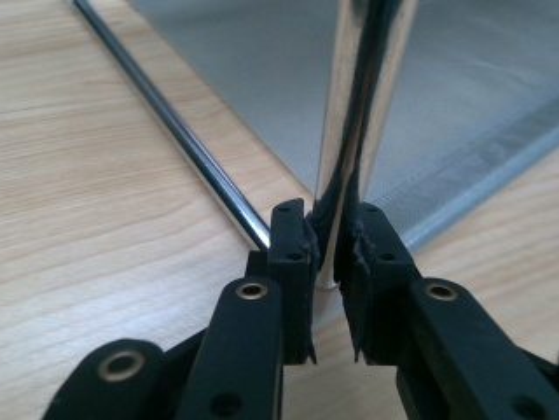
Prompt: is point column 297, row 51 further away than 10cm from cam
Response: Yes.

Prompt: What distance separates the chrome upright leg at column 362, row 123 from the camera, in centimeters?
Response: ~6.7cm.

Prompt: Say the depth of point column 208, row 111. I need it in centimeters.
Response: ~18.5cm.

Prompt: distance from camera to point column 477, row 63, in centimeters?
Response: ~21.2cm.

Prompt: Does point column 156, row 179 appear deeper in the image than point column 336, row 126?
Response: Yes.

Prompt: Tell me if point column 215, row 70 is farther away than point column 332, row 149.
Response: Yes.

